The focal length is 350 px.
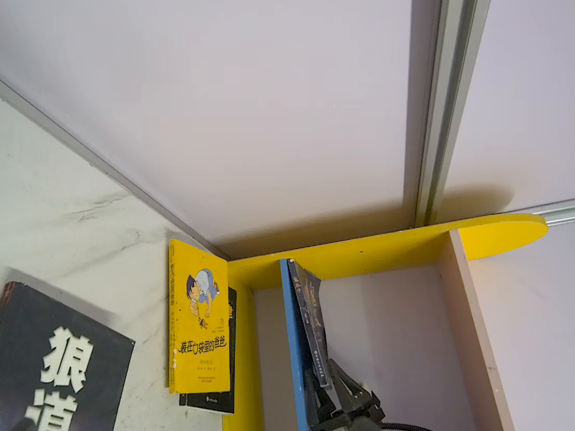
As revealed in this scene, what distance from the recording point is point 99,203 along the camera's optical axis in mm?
387

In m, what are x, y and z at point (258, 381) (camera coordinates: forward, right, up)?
(0.780, -0.069, -0.351)

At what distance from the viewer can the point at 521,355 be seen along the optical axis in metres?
0.727

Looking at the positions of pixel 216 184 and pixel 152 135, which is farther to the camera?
pixel 216 184

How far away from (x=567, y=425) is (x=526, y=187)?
1.203ft

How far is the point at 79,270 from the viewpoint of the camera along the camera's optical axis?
334 mm

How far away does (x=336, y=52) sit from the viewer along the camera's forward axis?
0.372 metres

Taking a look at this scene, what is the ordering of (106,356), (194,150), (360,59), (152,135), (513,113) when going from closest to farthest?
(106,356) → (360,59) → (152,135) → (194,150) → (513,113)

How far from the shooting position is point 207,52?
0.339 meters

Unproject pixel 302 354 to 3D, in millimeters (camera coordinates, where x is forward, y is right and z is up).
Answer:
(612, 19, -223)

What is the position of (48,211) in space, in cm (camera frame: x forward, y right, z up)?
(30.7, -23.8, 0.5)

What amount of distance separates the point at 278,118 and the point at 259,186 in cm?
15.0

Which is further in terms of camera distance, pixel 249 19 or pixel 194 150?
pixel 194 150

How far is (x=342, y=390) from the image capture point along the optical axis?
22.43 inches

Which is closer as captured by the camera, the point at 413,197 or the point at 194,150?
the point at 194,150

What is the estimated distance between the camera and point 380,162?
560 mm

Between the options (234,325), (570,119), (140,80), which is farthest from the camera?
(234,325)

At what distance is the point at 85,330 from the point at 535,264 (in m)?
0.784

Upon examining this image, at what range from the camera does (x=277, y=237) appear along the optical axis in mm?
762

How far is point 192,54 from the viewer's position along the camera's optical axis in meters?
0.336

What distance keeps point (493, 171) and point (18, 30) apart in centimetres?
63.9

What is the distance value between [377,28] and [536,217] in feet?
1.441

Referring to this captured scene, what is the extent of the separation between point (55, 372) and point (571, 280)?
0.836 metres
